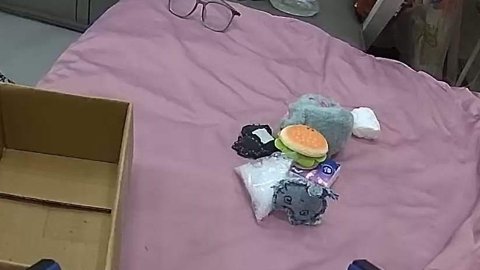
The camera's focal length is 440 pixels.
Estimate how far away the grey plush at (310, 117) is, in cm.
56.3
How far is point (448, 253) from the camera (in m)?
0.452
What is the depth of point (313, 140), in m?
0.504
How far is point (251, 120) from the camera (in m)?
0.595
